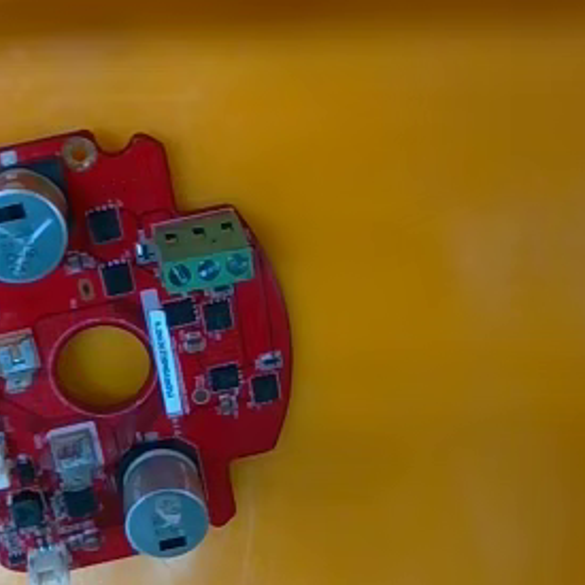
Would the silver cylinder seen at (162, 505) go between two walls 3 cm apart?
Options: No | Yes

Yes

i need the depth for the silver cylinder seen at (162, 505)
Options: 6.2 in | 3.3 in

6.2 in

